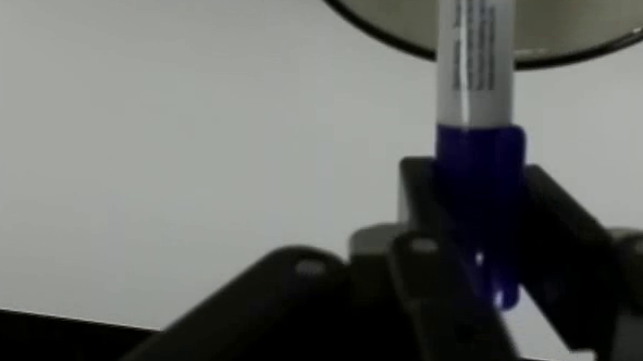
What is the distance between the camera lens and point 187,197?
0.39 meters

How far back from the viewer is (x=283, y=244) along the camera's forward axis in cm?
41.4

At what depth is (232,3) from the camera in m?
0.29

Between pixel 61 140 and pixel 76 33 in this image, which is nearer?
pixel 76 33

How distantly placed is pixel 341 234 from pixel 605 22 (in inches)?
9.54

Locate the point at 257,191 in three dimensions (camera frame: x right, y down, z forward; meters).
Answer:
(-0.030, 0.005, 0.380)

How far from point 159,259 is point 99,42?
15.7 centimetres

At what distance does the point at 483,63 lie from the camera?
15.3cm

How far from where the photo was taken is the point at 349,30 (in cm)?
29.2

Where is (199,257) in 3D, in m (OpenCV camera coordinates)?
(-0.064, 0.040, 0.429)

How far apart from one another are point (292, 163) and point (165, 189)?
0.07 metres

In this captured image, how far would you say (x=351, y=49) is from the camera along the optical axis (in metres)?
0.30

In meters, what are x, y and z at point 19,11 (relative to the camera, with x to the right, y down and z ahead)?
(-0.114, -0.064, 0.299)

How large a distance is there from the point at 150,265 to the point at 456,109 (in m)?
0.32

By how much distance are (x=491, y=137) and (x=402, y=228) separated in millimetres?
28

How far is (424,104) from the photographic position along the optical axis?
32.1 centimetres

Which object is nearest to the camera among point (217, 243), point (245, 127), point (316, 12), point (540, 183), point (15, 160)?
point (540, 183)

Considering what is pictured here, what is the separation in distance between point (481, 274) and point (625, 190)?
22.6cm

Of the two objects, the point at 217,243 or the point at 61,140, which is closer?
the point at 61,140

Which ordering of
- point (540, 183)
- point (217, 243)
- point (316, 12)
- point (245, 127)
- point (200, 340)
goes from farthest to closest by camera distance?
point (217, 243)
point (245, 127)
point (316, 12)
point (540, 183)
point (200, 340)

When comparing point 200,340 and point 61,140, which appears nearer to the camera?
point 200,340

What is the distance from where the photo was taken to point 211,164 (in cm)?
36.5

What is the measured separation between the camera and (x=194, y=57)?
0.31 m
